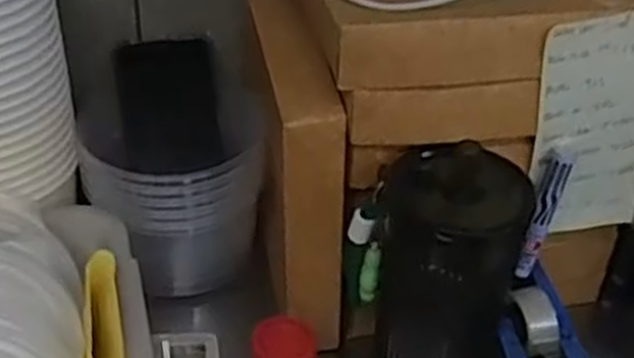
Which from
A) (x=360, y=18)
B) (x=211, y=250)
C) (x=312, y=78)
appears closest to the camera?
(x=360, y=18)

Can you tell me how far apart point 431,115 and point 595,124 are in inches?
4.53

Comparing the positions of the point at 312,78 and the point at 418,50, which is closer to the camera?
the point at 418,50

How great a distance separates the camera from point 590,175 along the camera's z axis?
0.552 metres

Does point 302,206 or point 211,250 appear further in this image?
point 211,250

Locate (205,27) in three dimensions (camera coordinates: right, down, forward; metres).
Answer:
(-0.093, -0.126, 0.672)

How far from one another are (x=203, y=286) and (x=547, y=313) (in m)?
0.286

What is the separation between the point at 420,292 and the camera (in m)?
0.527

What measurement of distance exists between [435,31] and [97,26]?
30.8 cm

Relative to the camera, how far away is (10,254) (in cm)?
51.3

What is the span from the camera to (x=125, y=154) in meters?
0.662

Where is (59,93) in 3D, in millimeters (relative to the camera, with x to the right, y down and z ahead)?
(-184, -61, 579)

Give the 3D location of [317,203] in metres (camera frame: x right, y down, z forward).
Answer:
(0.000, 0.016, 0.524)

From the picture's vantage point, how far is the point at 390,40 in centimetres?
46.1

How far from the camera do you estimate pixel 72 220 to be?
550 millimetres

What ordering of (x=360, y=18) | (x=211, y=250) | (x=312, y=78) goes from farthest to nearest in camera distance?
(x=211, y=250)
(x=312, y=78)
(x=360, y=18)

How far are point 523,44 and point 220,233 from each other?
0.930ft

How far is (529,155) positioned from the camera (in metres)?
0.525

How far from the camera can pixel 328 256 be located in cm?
55.4

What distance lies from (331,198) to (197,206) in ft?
0.459

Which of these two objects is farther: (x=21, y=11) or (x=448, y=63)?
(x=21, y=11)

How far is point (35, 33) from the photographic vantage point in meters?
0.551
